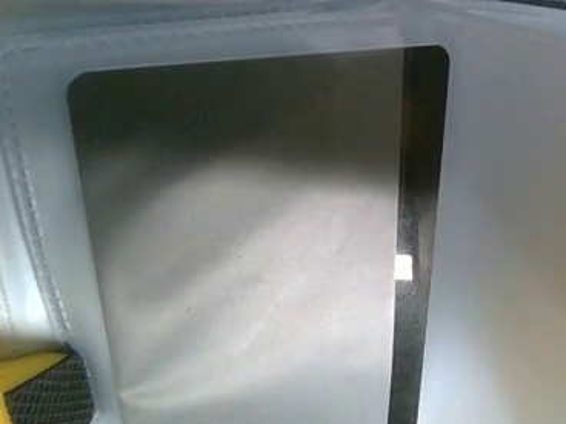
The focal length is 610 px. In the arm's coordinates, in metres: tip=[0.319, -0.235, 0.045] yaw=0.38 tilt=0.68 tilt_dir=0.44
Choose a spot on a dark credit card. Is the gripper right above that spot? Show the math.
Dark credit card: pixel (242, 252)
Spot straight below the gripper: (293, 309)
Gap right in the image ≈ -0.008 m
Gap up in the image ≈ 0.015 m
Image right, in the arm's axes = (cos(yaw), sin(yaw)) = (cos(0.38), sin(0.38)) = (0.929, 0.371)
Image up, in the arm's axes = (-sin(yaw), cos(yaw)) = (-0.371, 0.929)
Move = gap right × image right + gap up × image up = -0.008 × (0.929, 0.371) + 0.015 × (-0.371, 0.929) = (-0.013, 0.011) m
Target = tip + move = (0.319, -0.235) + (-0.013, 0.011) = (0.306, -0.224) m
Distance to move = √((-0.013)² + 0.011²) = 0.017 m
Lined up (within 0.02 m)? 0.017 < 0.02, so yes
